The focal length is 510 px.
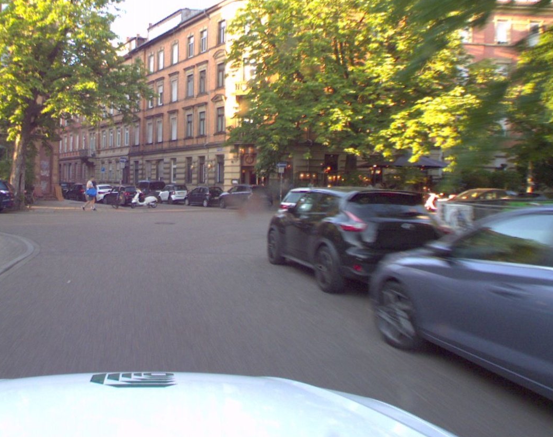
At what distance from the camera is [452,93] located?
1129 inches

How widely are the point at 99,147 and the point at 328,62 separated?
128 feet

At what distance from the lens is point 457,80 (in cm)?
3276

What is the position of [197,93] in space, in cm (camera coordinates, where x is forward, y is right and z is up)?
(4230, -679, 1032)

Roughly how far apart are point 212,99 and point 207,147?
3.78 m

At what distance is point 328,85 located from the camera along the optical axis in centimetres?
2919

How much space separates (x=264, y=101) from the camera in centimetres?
2747

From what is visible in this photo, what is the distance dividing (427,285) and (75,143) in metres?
68.1

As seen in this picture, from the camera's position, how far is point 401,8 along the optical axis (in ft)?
13.8

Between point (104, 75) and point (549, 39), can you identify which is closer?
point (549, 39)

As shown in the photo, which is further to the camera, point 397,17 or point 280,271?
point 280,271

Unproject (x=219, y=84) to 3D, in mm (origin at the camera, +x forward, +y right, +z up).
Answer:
(39885, -4631, 10355)

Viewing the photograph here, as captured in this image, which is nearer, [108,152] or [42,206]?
[42,206]

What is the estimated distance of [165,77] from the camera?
1828 inches

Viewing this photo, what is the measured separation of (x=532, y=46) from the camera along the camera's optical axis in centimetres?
545

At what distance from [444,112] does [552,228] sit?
81.8ft

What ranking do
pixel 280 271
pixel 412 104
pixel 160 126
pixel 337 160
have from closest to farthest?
pixel 280 271 → pixel 412 104 → pixel 337 160 → pixel 160 126

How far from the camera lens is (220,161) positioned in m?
40.2

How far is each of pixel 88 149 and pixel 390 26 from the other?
59740 mm

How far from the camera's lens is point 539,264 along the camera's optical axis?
13.3 feet

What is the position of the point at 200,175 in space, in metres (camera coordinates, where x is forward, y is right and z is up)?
(42.56, -6.50, 3.50)

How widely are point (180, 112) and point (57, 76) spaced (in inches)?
881

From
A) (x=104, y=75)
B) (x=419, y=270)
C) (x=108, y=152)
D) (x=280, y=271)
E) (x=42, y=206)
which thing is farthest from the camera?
(x=108, y=152)
